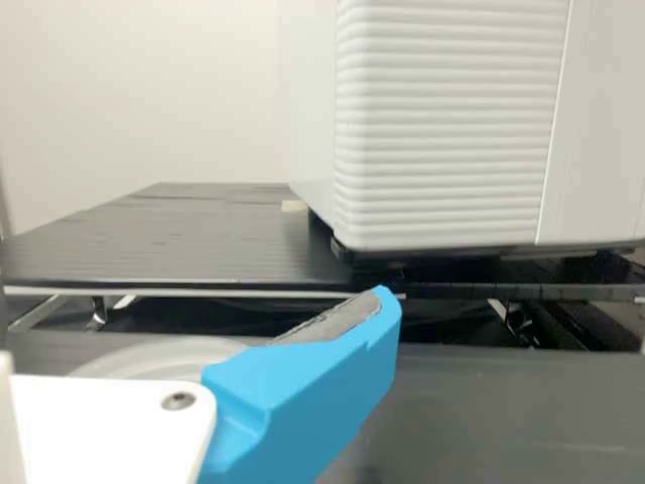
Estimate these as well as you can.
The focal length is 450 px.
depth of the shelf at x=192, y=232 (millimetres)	509
